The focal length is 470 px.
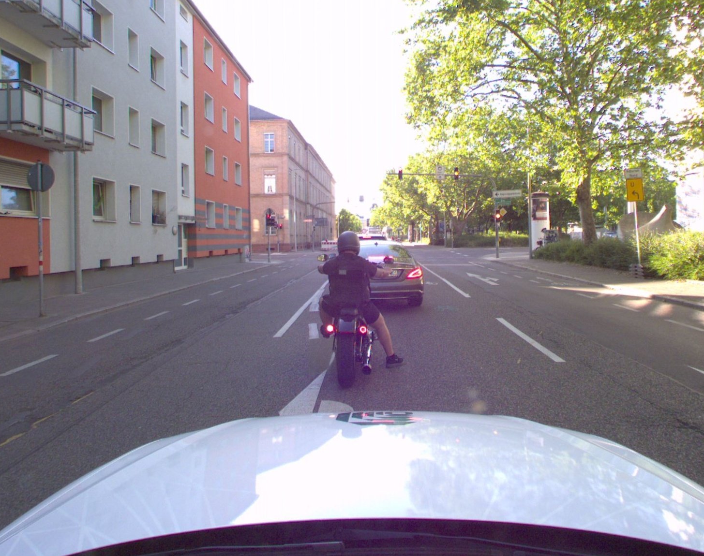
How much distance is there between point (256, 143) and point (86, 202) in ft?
118

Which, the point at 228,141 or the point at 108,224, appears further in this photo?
the point at 228,141

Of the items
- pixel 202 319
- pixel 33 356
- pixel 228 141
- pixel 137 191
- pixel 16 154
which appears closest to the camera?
pixel 33 356

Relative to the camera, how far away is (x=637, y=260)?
15373mm

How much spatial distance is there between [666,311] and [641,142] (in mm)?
13478

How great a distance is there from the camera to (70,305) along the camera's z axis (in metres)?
11.4

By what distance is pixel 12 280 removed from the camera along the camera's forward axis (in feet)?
38.7

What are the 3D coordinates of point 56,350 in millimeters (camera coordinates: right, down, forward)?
(-4360, 1029, 7253)

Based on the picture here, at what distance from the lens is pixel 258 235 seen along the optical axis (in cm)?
4887

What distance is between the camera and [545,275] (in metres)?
17.8

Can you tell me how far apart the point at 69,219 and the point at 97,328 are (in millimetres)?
5846

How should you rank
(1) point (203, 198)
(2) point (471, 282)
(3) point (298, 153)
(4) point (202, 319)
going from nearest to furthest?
(4) point (202, 319)
(2) point (471, 282)
(1) point (203, 198)
(3) point (298, 153)

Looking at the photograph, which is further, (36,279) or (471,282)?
(471,282)

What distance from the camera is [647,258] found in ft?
48.8

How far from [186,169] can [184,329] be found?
15.1 metres

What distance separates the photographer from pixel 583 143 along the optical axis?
18.1 m

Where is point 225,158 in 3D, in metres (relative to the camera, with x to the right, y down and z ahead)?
(-7.28, -6.87, 26.90)

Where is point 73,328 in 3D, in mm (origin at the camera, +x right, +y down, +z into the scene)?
(-5164, 883, 9036)

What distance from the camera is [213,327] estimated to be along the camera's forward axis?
28.7ft

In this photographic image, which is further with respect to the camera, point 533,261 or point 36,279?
point 533,261

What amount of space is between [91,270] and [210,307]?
5.97m

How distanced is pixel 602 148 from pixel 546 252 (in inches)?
231

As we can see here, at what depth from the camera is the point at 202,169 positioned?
76.1 ft
